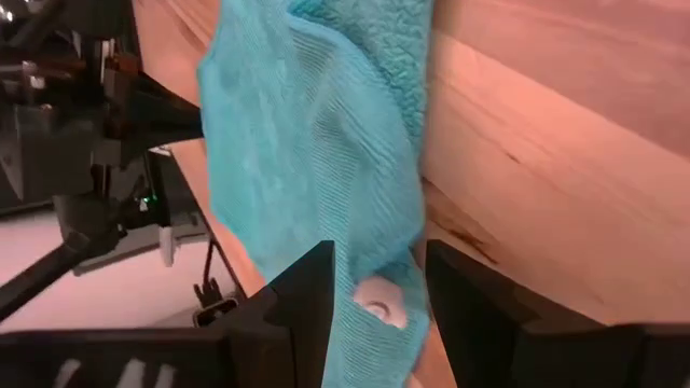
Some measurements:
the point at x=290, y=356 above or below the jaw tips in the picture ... below
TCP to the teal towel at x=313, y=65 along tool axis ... 60 mm
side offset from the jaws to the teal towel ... 26 mm to the left
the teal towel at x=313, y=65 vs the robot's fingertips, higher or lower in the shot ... higher
